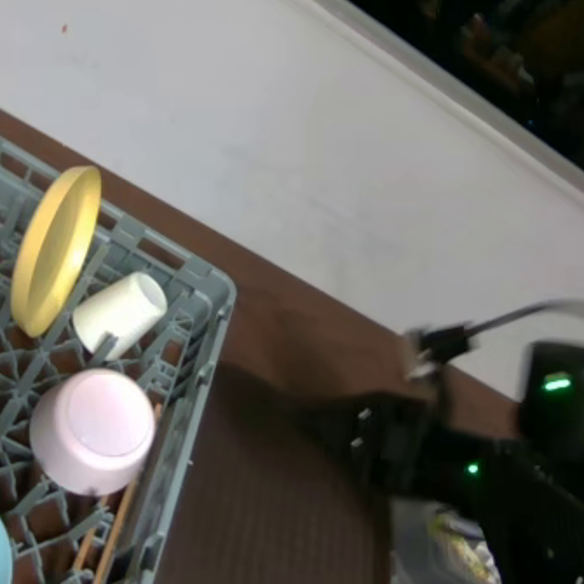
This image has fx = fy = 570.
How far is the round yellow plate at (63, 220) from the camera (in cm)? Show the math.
True size ≈ 16.9 cm
Edges: (21, 329), (87, 165)
Size in the image = √((87 - 21)² + (329 - 165)²) = 177 px
Distance from the camera = focal length × true size / size in the image = 570 × 16.9 / 177 = 54.4 cm
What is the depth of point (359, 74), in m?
0.700
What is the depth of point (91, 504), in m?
0.549
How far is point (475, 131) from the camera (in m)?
0.722
